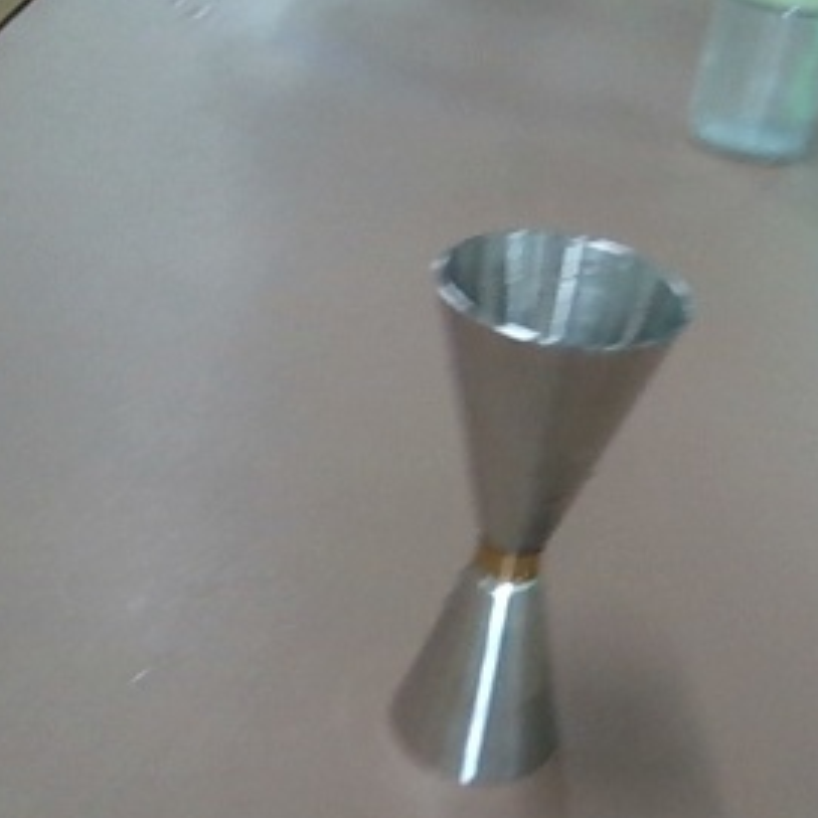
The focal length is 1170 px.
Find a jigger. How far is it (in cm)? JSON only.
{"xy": [556, 402], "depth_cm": 21.0}
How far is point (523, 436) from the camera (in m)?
0.22
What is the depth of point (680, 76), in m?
0.81
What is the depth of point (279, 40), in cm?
75.2
